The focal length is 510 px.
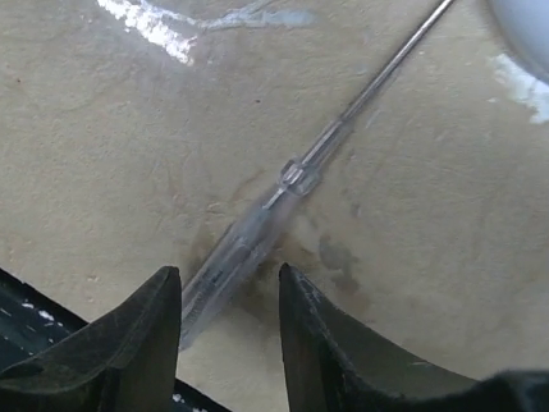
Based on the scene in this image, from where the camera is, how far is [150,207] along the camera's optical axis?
0.496 ft

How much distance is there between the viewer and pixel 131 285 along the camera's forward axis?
0.533 ft

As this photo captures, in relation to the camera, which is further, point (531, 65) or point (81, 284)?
point (81, 284)

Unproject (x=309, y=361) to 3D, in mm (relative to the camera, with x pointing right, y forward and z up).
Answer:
(5, 81, -25)

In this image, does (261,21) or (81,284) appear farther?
(81,284)

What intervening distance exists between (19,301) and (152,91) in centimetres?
9.1

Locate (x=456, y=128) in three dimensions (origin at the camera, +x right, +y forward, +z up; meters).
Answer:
(0.045, 0.131, 0.019)

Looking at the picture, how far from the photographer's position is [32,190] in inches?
6.08

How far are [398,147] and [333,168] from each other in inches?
0.69

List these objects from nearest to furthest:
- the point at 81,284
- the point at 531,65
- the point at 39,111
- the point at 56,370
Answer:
the point at 56,370 → the point at 531,65 → the point at 39,111 → the point at 81,284

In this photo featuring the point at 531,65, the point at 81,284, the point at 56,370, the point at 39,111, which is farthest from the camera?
the point at 81,284

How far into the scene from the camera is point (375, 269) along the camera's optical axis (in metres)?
0.149

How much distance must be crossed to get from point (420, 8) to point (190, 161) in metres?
0.071

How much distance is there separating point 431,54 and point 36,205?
124 mm

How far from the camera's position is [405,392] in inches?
2.59

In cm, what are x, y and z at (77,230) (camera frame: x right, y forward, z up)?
(-6.4, 15.8, -0.8)

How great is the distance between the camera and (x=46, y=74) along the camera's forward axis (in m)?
0.140

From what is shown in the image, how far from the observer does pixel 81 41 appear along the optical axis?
0.135 meters

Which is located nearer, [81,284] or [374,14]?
[374,14]

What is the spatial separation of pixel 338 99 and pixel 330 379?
7.9 centimetres

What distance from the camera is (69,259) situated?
0.162m

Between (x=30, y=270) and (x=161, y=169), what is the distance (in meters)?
0.064

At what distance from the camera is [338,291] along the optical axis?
15.3 centimetres
